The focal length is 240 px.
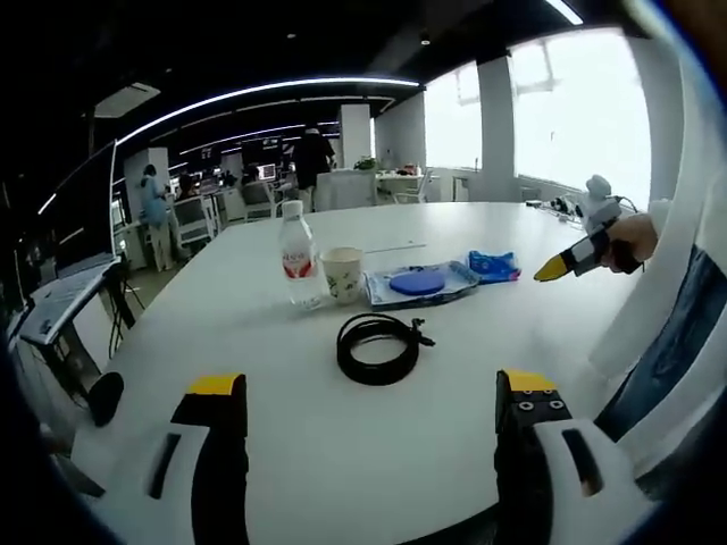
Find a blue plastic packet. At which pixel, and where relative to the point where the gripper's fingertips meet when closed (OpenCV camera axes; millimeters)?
[492,266], offset (266, -59, 349)

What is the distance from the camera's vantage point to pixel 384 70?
3.318m

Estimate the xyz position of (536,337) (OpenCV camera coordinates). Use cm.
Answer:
(24.7, 10.1, 28.5)

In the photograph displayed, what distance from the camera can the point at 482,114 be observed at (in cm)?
249.6

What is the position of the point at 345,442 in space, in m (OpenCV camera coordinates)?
(-0.024, 0.163, 0.183)

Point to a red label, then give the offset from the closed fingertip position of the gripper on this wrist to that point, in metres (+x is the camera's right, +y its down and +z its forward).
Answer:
(298, 259), offset (-0.106, -0.066, 0.220)

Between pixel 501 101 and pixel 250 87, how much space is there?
13.250 feet

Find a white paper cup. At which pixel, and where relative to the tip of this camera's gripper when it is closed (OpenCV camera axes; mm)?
(341, 274), offset (-44, -44, 248)

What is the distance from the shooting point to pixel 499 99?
2.119 m

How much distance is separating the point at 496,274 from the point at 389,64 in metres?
4.467

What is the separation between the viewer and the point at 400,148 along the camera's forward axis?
5.351 meters

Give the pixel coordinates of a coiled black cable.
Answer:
(376, 349)

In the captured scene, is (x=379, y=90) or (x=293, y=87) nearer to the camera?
(x=293, y=87)

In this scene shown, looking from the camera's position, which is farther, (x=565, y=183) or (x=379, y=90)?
(x=379, y=90)

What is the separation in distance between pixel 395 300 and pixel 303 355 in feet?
0.584

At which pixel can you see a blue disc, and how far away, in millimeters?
[417,283], 433 millimeters

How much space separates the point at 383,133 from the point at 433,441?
7.070 metres

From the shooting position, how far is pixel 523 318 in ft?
1.086

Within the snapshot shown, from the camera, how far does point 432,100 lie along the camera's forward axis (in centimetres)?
367.7

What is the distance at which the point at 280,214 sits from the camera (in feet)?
9.585

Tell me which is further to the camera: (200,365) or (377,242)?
(377,242)

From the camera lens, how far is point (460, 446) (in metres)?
0.167
